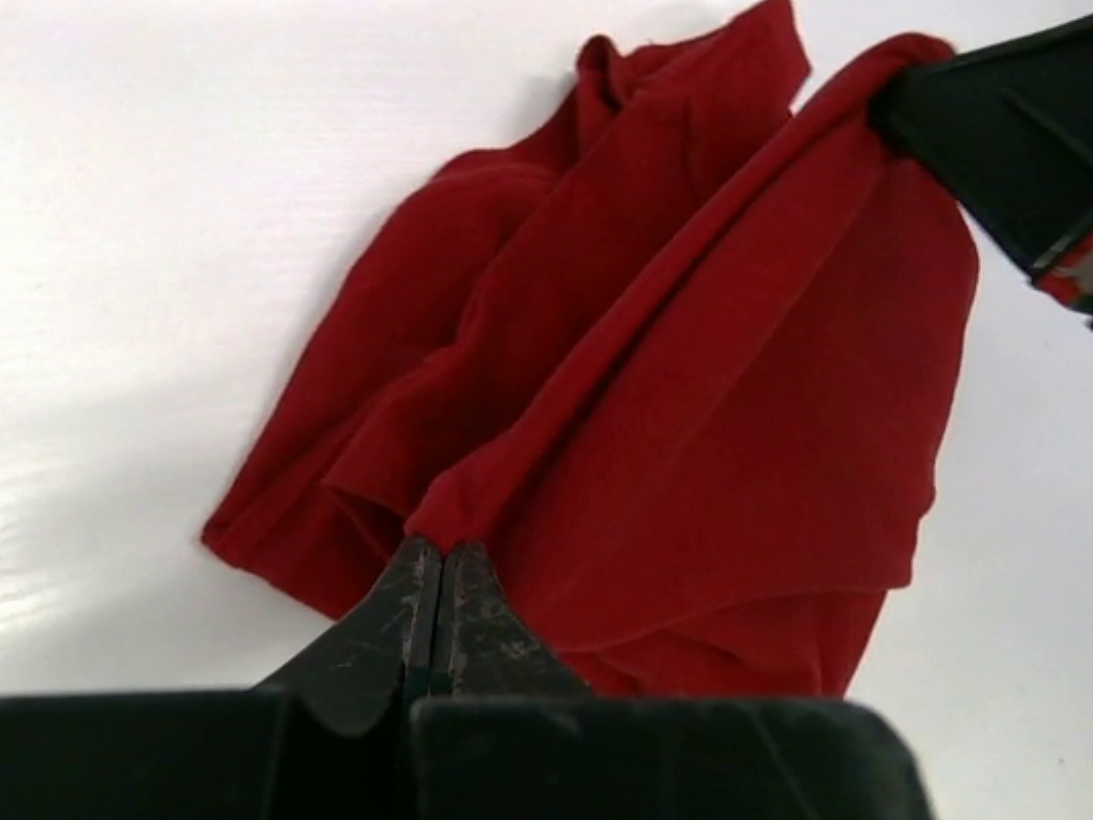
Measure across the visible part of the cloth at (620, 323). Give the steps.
True size ~ 19.6 cm
Opposite edges: (365, 252), (947, 414)
Size in pixels = sqrt((947 - 365)**2 + (414 - 252)**2) = 604 px
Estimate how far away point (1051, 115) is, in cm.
18.3
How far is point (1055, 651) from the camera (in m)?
0.375
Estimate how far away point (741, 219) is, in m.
0.210
